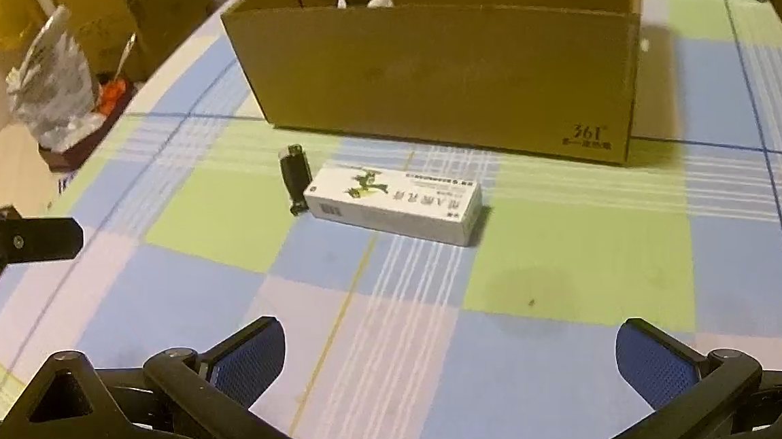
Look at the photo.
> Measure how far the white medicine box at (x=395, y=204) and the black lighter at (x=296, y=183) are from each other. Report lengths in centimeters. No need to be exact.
11 cm
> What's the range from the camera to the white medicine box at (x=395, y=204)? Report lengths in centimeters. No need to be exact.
35 cm
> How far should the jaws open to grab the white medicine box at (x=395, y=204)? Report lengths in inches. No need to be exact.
2 in
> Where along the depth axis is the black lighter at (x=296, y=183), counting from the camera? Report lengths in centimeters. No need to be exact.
41 cm
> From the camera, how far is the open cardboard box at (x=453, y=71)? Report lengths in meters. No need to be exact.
0.36 m
